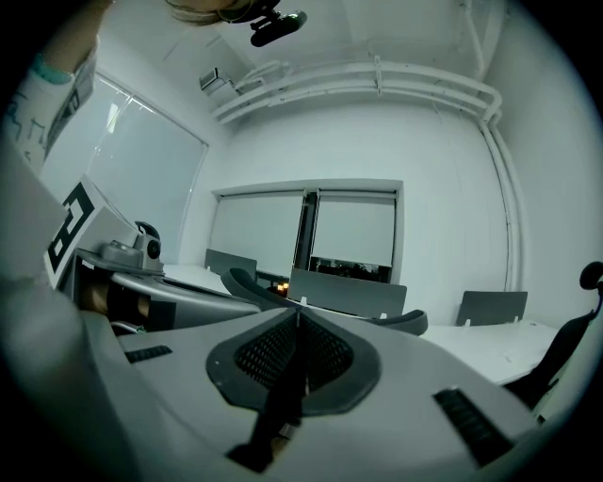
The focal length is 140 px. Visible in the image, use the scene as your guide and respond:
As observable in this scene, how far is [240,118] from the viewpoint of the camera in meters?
1.777

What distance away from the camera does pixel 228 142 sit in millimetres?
1725

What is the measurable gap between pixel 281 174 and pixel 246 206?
0.573 meters

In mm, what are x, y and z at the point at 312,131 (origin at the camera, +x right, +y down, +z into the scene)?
(105, -1099, 1247)

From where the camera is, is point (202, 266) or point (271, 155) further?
point (202, 266)

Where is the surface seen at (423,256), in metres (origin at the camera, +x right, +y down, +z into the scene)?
(0.804, 0.117, 0.771)

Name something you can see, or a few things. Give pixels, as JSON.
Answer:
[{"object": "mesh backrest", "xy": [247, 282]}]

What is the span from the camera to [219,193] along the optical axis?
168.5 cm

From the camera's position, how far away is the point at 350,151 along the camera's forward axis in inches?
42.19

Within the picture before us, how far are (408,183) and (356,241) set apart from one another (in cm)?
60.7

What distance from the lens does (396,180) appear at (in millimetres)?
906

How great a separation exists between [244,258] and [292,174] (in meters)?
0.871

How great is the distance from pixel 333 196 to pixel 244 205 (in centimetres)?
100.4

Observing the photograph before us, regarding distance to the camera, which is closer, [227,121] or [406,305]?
[406,305]

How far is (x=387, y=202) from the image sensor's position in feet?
3.527

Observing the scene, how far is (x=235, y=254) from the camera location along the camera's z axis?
1.506m

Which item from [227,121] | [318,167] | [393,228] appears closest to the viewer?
[393,228]

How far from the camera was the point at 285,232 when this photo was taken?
1.320 metres
